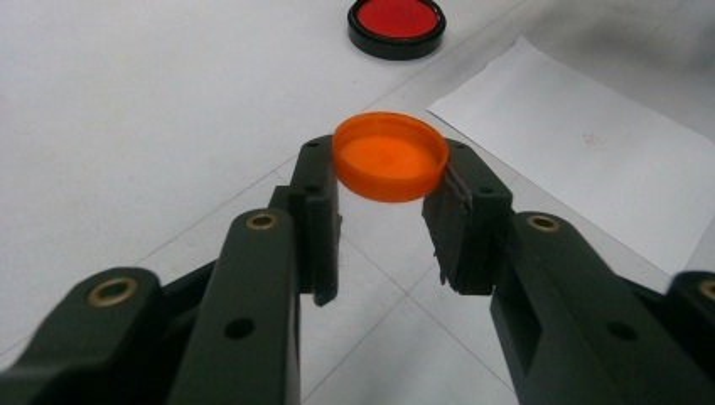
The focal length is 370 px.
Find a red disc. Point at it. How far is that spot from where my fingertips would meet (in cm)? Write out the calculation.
Where the fingertips would meet: pixel (373, 186), depth ≈ 10.8 cm
Red disc: pixel (398, 19), depth ≈ 25.4 cm
Forward = object depth - fingertip depth = 25.4 - 10.8 = 14.6 cm
Right of the fingertips ≈ 2.4 cm
Down from the fingertips ≈ -12.3 cm
Total distance = √(forward² + right² + down²) = √(14.6² + 2.4² + (-12.3)²) = 19.2 cm
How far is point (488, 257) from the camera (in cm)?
8.4
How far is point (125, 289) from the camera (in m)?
0.06
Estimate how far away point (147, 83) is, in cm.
22.7
